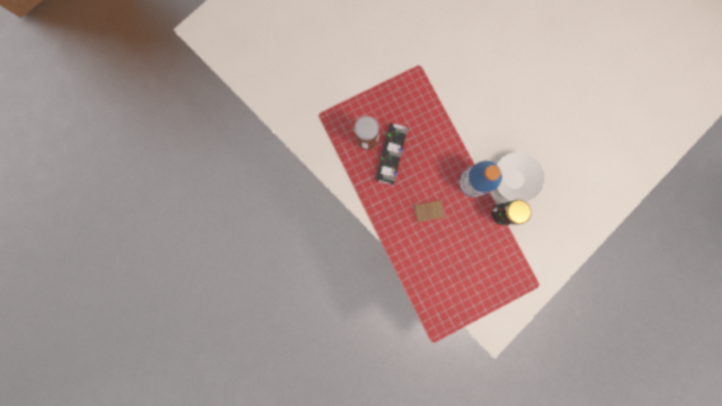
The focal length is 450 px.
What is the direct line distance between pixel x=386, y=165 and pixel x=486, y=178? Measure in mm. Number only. 255
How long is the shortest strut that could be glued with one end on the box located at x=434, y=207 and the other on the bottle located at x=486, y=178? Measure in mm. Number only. 56
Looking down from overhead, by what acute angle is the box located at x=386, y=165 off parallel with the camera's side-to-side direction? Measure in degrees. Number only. 75
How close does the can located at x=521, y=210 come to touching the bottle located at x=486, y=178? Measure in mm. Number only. 41
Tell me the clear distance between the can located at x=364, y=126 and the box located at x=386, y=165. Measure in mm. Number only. 17
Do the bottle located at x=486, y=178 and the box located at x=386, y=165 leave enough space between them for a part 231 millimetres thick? No
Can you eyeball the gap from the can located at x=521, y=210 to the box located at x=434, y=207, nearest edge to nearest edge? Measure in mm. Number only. 114
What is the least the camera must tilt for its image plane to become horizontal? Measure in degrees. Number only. 4
